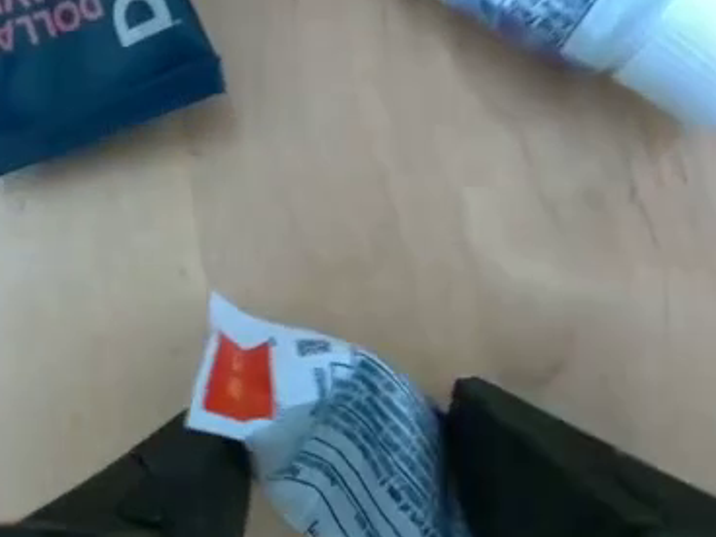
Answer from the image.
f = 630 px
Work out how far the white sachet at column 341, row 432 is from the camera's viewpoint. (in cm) Approximately 8.0 cm.
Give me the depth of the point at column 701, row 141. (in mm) Approximately 94 mm.
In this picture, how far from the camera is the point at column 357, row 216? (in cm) Approximately 9.2 cm.
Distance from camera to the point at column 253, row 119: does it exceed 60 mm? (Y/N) Y.
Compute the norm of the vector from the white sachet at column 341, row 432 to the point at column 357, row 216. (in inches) Approximately 1.2 in.
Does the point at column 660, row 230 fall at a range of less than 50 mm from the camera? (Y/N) N.
